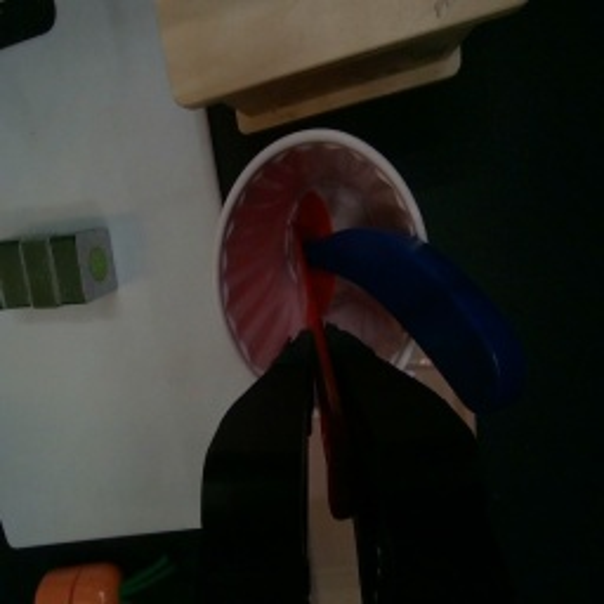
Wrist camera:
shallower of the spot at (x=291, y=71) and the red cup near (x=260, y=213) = spot at (x=291, y=71)
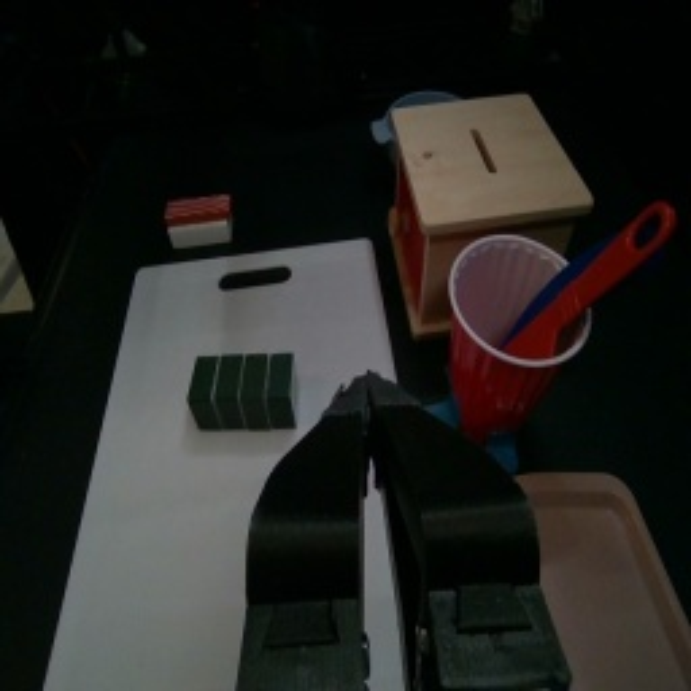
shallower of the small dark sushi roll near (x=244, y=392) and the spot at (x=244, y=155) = small dark sushi roll near (x=244, y=392)
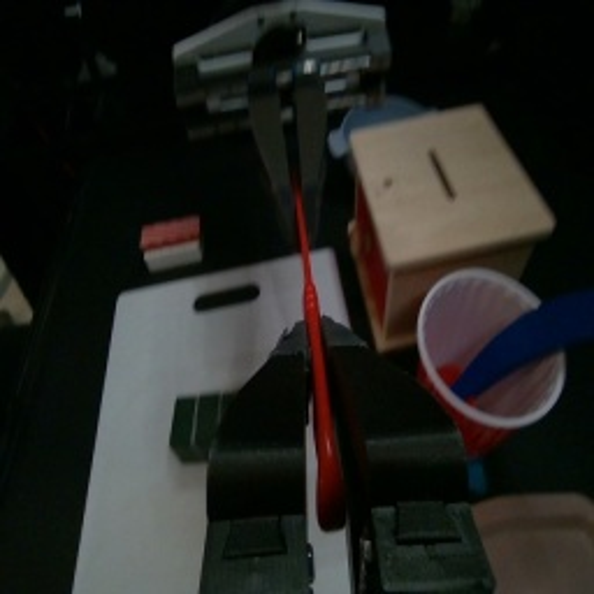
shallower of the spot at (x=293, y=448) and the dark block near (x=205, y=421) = spot at (x=293, y=448)
